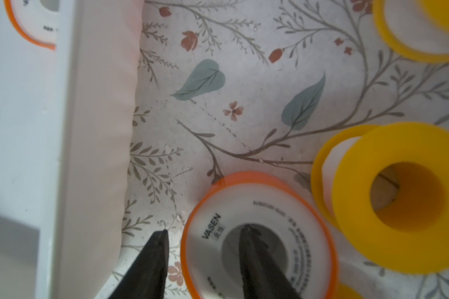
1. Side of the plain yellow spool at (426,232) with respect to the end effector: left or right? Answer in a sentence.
Horizontally, the plain yellow spool at (426,232) is offset from the gripper to the right.
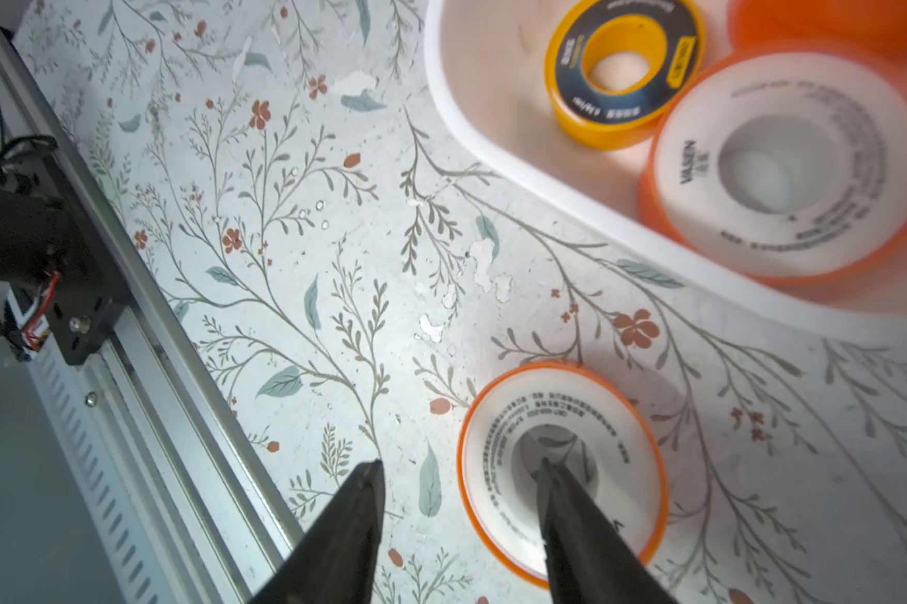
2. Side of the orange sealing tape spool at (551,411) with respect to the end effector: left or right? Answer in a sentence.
Horizontally, the orange sealing tape spool at (551,411) is offset from the gripper to the right.
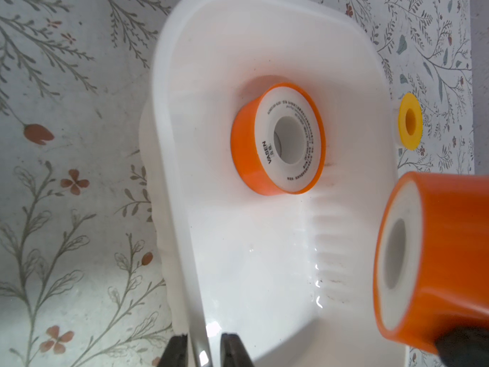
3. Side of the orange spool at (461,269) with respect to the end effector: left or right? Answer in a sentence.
Horizontally, the orange spool at (461,269) is offset from the gripper to the right.
